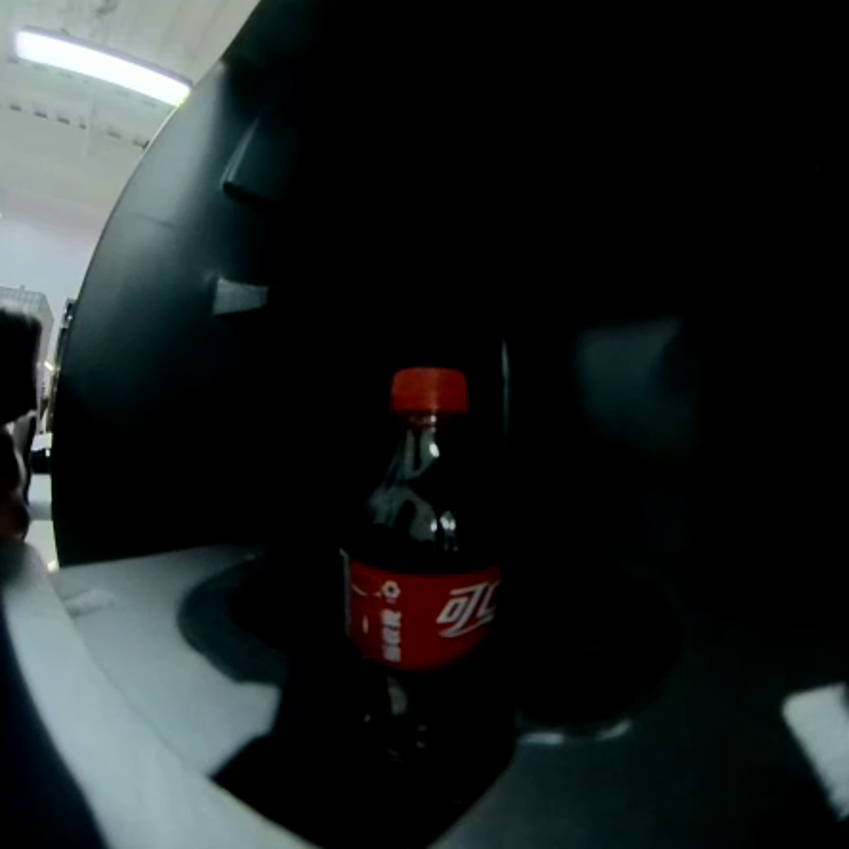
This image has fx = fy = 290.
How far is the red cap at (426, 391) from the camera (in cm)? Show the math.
Actual span ~ 2.7 cm
Edge pixels: (392, 391), (468, 391)
Span in pixels = 468 - 392 = 76 px
Depth = focal length * actual span / span in pixels = 290 * 2.7 / 76 = 10.3 cm
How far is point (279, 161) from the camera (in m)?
0.117
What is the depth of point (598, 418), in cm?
23.7
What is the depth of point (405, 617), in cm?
6.9
